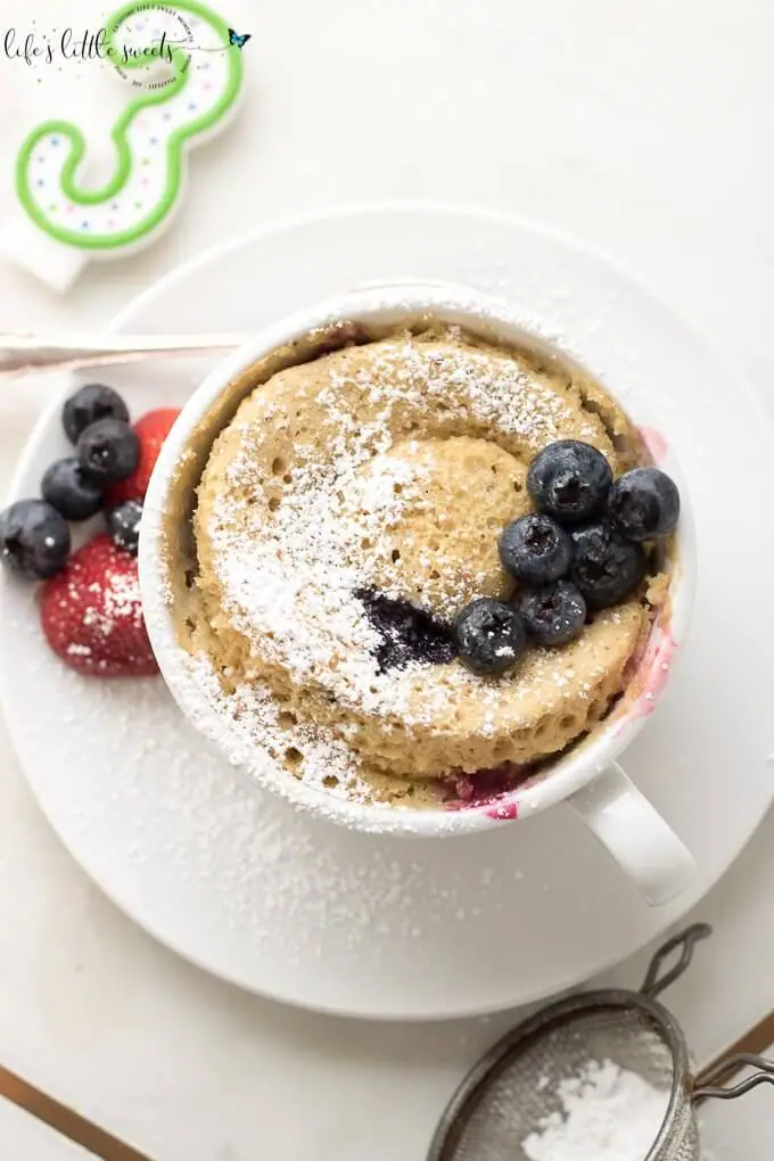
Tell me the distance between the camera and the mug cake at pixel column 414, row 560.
It's about 33.4 centimeters away.
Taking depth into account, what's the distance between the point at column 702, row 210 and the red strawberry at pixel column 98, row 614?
About 15.2 centimeters, straight-line.
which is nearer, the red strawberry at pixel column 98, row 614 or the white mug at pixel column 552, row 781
the white mug
